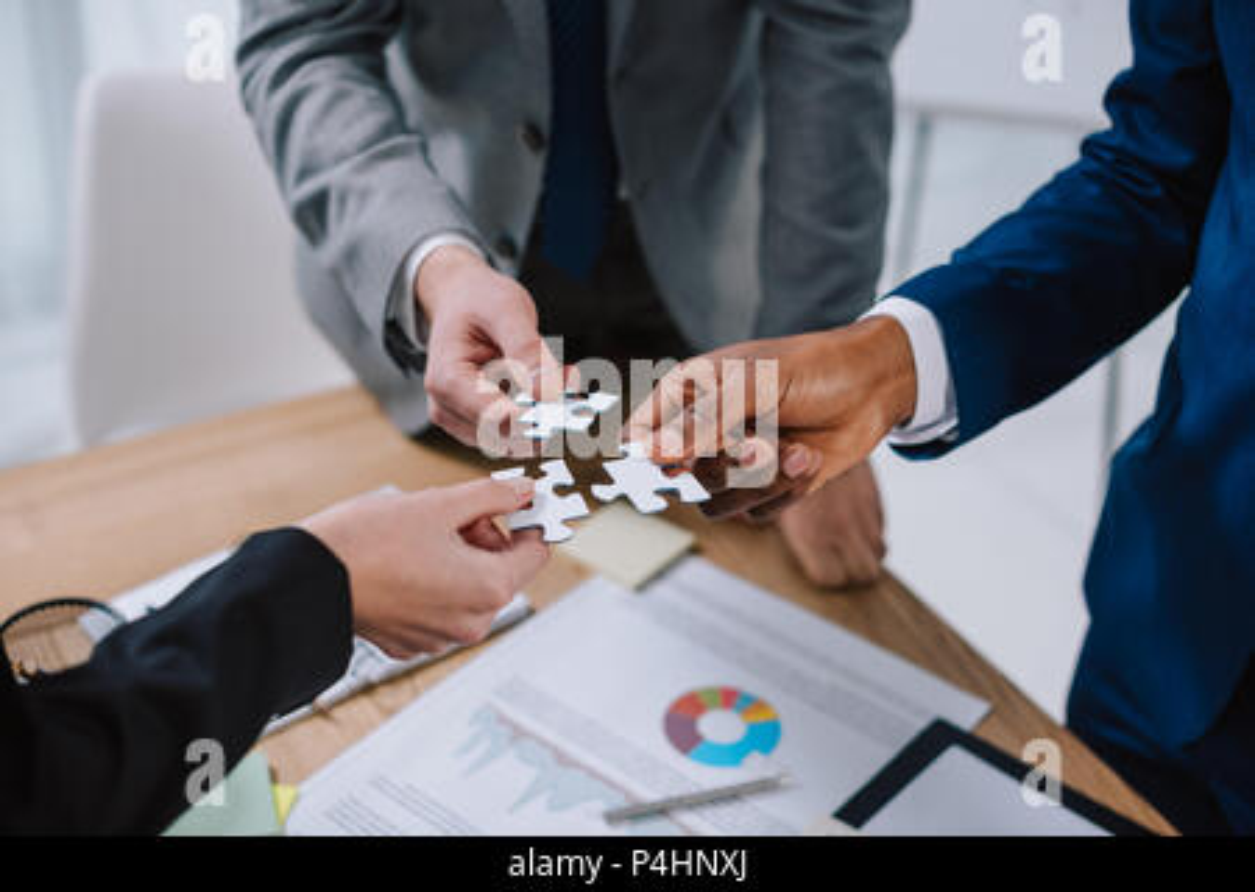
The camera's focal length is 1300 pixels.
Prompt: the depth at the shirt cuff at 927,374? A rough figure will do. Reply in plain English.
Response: 30 inches or so.

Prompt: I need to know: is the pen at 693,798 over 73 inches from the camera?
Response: No

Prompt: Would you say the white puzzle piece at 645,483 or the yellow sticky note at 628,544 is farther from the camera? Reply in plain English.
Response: The yellow sticky note is farther.

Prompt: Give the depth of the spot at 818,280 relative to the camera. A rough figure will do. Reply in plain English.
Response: Roughly 31 inches.

